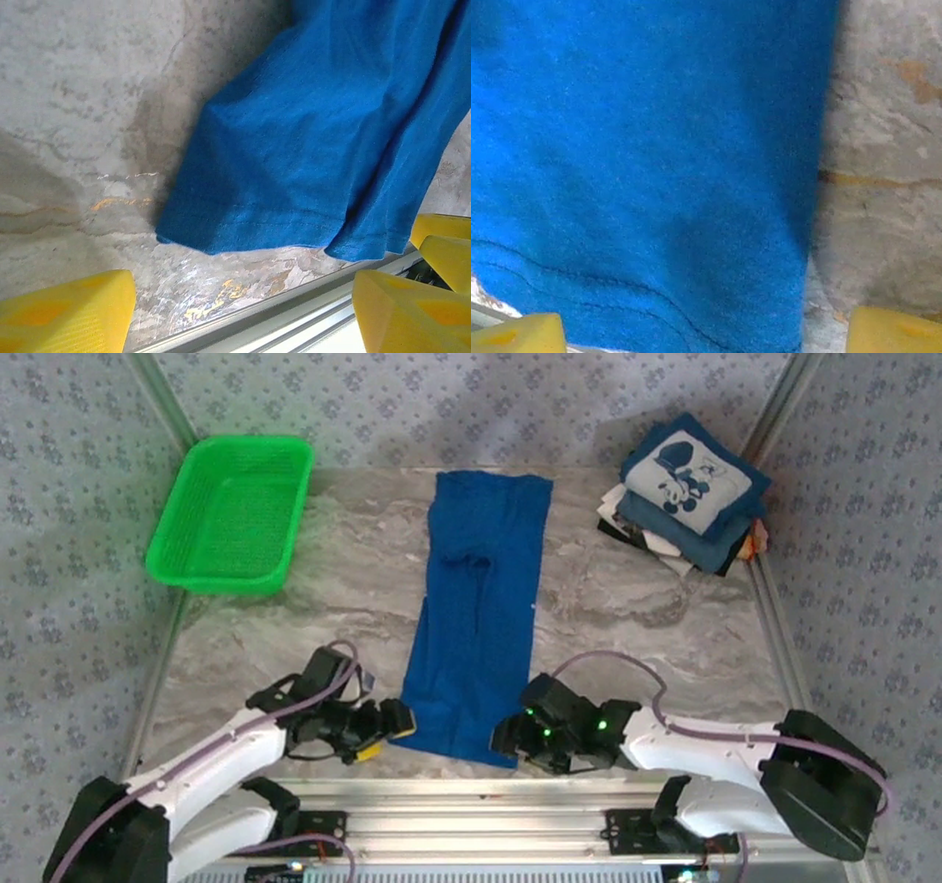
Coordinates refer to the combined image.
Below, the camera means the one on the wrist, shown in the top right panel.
Pointing the fingers straight at the shirt at column 589, row 76 calls for a shift of 25 mm to the left and 42 mm up.
